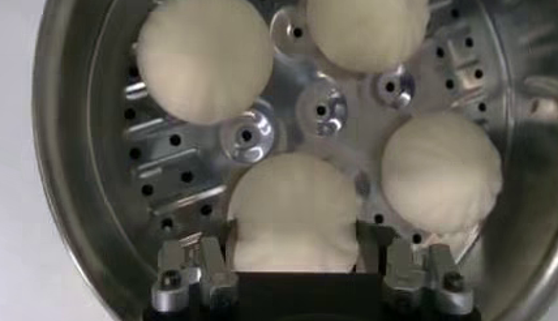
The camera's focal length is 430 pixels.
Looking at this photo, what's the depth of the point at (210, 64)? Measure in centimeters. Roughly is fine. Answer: approx. 23 centimeters
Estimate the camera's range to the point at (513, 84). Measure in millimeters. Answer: approx. 284 millimeters
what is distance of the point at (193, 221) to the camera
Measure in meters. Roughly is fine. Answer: approx. 0.26 meters
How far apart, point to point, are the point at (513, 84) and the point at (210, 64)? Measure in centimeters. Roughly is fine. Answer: approx. 20 centimeters
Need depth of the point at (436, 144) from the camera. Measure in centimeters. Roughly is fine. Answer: approx. 27 centimeters
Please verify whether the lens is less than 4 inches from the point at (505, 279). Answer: no
